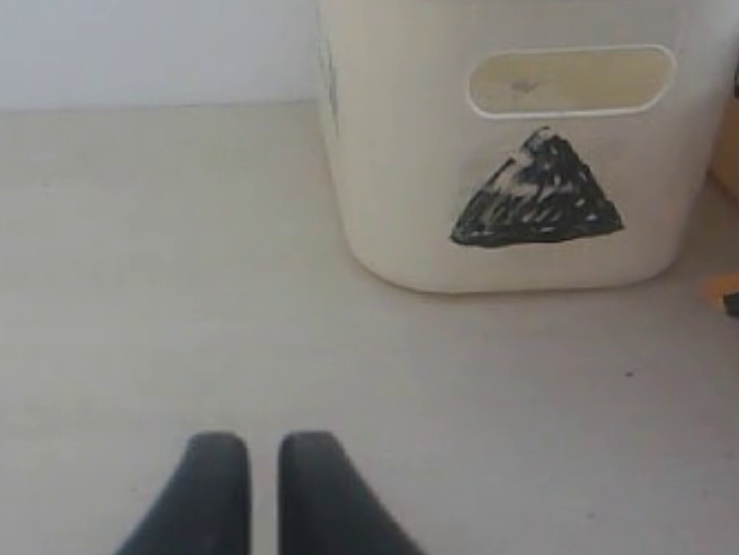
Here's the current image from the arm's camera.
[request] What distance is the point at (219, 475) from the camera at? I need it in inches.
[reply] 4.1 inches
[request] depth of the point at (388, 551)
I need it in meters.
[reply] 0.089 meters
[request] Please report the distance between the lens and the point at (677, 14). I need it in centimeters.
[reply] 41.8 centimeters
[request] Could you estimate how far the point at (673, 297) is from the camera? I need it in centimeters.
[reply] 51.1 centimeters
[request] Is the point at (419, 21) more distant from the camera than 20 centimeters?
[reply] yes
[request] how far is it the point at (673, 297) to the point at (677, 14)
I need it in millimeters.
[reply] 143 millimeters
